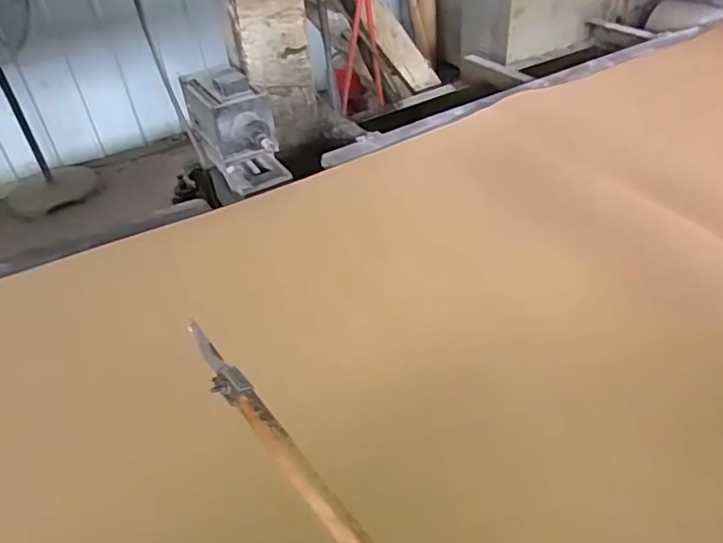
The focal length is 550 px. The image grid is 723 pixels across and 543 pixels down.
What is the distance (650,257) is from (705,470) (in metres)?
0.45

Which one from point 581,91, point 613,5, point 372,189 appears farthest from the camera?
point 613,5

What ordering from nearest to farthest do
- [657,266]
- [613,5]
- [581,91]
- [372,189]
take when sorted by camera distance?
[657,266] → [372,189] → [581,91] → [613,5]

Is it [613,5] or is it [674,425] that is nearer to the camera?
[674,425]

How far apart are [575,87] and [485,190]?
0.43 m

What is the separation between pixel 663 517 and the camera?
3.864ft

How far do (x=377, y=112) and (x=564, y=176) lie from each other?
814mm

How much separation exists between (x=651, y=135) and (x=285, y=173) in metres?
0.88

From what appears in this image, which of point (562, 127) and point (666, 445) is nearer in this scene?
point (666, 445)

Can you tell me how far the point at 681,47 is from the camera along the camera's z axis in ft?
5.53

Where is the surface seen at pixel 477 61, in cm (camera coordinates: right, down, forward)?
(41.2, -74.7, 197.4)

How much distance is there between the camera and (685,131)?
4.162 feet

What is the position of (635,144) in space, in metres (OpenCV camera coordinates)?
(0.659, -0.306, 1.334)

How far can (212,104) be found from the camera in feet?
4.24

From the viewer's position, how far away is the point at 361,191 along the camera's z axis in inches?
53.25

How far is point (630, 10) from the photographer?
2.35m

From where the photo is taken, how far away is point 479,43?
227.4 cm

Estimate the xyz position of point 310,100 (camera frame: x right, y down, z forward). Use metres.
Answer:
(-0.152, -0.503, 1.629)

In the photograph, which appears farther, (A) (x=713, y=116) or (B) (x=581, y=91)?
(B) (x=581, y=91)

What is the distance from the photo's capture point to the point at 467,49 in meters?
2.35

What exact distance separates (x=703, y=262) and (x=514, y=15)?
134.9cm

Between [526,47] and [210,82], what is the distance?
1399 mm

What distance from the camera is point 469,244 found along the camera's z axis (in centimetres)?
87.2
